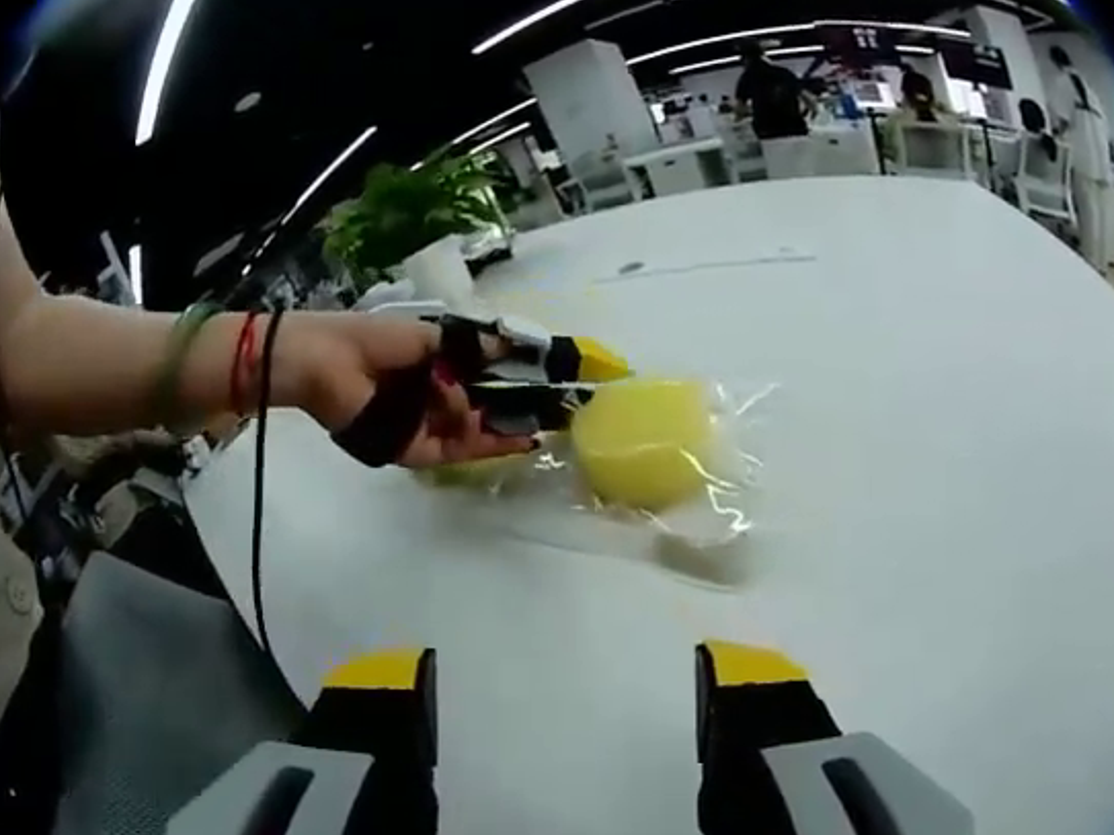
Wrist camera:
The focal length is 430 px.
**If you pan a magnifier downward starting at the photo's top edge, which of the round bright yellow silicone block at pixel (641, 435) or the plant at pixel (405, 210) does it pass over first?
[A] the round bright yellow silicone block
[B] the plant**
B

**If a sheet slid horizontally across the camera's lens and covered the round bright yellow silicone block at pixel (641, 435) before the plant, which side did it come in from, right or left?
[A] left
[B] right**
B

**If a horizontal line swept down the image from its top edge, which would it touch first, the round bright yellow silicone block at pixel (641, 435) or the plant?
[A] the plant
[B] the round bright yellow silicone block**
A

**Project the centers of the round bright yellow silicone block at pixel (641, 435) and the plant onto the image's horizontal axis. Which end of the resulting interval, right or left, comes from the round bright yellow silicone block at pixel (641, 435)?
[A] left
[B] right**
B

